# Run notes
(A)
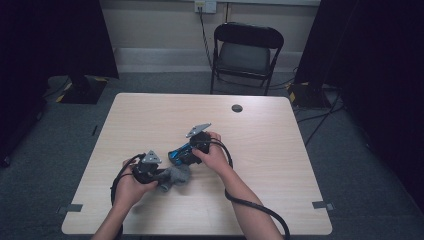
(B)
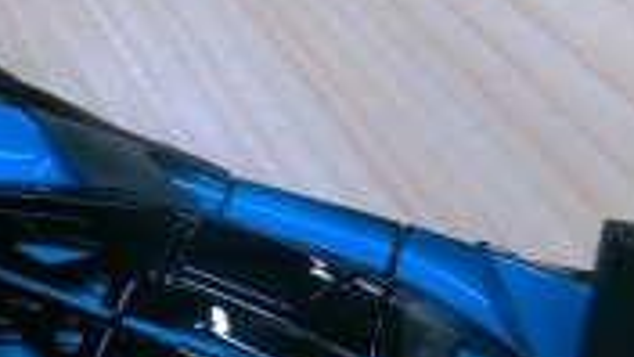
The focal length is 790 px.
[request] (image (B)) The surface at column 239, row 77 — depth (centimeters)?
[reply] 15.2
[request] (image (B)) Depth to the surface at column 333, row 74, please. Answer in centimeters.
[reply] 15.6
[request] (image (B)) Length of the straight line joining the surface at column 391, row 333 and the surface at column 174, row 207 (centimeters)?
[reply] 3.1
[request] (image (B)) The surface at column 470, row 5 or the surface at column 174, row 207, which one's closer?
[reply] surface at column 174, row 207
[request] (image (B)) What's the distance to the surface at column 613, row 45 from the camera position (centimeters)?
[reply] 16.8
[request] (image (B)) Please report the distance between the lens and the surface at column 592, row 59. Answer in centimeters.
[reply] 16.5
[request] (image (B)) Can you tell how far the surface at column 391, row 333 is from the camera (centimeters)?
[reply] 9.5
